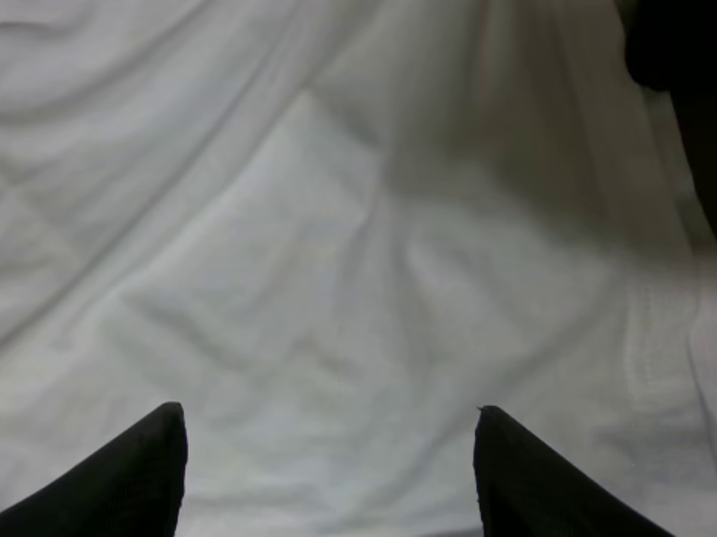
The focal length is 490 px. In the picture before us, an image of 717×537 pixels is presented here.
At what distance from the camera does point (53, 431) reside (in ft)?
0.854

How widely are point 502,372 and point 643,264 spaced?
6.2 cm

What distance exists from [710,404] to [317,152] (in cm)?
17.0

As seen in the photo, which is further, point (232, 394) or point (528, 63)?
point (232, 394)

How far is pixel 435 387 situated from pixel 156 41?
0.655 ft

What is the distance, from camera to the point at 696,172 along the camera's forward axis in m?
0.167

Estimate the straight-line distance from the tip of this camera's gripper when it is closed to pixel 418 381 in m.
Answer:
0.108

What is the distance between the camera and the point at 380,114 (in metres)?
0.193

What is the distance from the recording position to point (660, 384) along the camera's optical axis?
17.4cm

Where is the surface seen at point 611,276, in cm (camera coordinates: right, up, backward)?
(8.9, -0.3, -17.5)

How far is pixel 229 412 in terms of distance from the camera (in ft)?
0.741

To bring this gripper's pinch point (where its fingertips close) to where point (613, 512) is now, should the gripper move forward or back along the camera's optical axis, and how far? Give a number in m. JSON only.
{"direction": "back", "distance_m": 0.034}

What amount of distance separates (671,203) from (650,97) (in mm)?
36

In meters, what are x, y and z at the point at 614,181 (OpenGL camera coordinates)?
(0.088, 0.030, -0.172)

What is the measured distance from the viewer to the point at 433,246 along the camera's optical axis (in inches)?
7.56

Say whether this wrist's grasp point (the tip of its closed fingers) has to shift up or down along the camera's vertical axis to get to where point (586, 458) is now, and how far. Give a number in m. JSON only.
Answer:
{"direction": "down", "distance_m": 0.036}

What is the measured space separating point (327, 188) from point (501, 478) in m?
0.142

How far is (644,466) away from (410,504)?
0.090 m

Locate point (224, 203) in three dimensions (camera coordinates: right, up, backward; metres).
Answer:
(-0.061, 0.029, -0.217)

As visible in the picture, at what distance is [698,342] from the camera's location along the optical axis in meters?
0.170

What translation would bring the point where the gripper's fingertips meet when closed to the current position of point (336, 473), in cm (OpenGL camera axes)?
(-0.4, -5.6, -11.8)

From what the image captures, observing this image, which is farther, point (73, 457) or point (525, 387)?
point (73, 457)

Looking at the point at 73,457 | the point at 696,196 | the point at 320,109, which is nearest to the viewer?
the point at 696,196

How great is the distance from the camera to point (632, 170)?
0.170 m

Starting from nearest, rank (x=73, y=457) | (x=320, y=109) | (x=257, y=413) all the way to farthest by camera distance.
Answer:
1. (x=320, y=109)
2. (x=257, y=413)
3. (x=73, y=457)

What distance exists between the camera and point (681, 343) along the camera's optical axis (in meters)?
0.171
